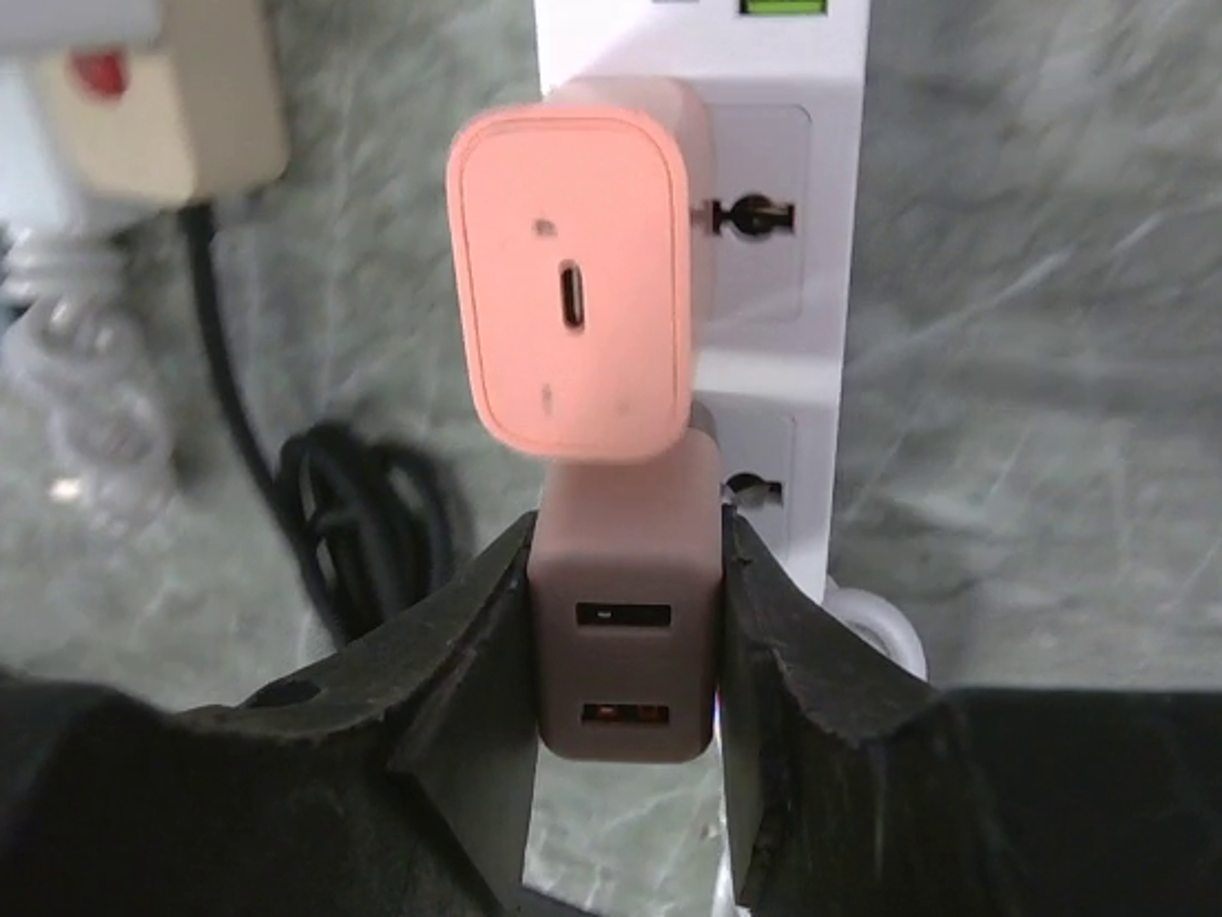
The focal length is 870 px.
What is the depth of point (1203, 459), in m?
0.160
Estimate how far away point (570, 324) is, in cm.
10.2
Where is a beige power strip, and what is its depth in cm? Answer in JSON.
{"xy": [191, 129], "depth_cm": 19.1}
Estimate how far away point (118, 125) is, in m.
0.198
